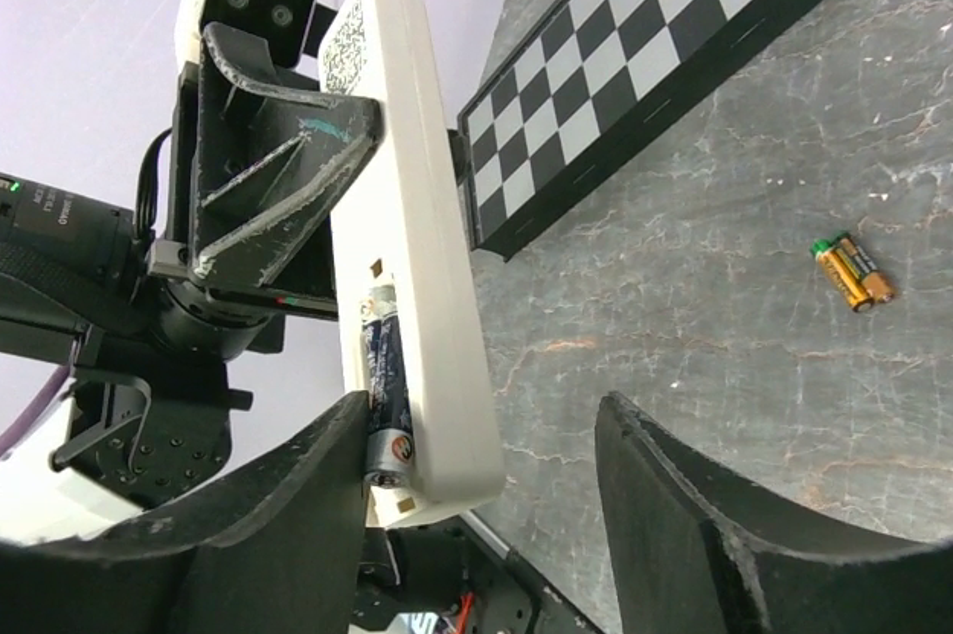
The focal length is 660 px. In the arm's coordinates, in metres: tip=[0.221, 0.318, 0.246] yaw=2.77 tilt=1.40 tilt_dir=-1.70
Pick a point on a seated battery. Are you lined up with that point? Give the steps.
Seated battery: pixel (380, 374)
Where the gripper would land if lowered vertically: (485, 403)
Error right in the picture: about -0.013 m
Error up in the picture: about 0.006 m
Picture right, in the arm's axes = (cos(yaw), sin(yaw)) = (cos(2.77), sin(2.77)) = (-0.932, 0.363)
Picture up, in the arm's axes = (-sin(yaw), cos(yaw)) = (-0.363, -0.932)
Move = error right * picture right + error up * picture up = -0.013 * (-0.932, 0.363) + 0.006 * (-0.363, -0.932) = (0.010, -0.010) m
Goal = tip + move = (0.221, 0.318) + (0.010, -0.010) = (0.231, 0.308) m
Distance to move = sqrt(0.010^2 + (-0.010)^2) = 0.014 m
Lined up (within 0.02 m)? 0.014 < 0.02, so yes
